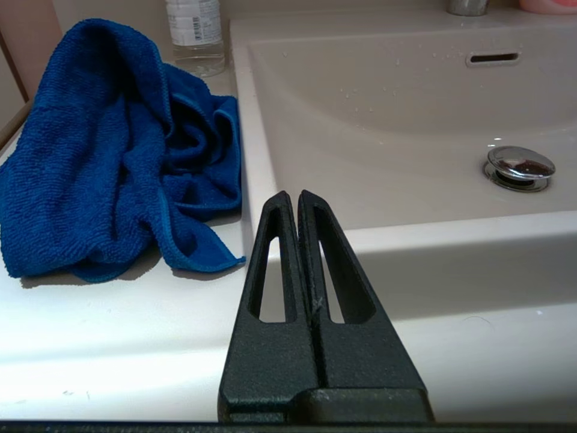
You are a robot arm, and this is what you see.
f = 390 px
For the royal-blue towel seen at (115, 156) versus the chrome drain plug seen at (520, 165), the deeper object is the chrome drain plug.
